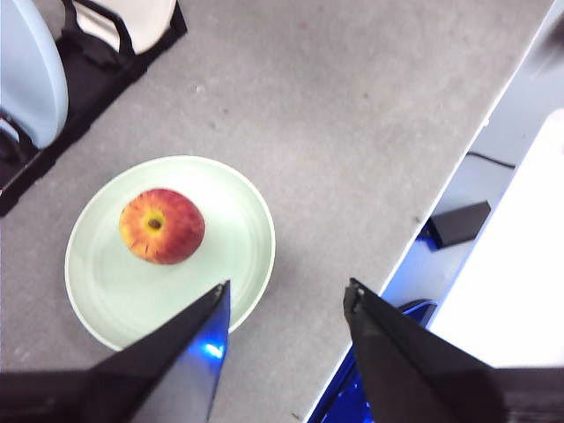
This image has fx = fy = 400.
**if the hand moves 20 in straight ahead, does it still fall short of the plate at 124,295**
no

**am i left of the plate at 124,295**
no

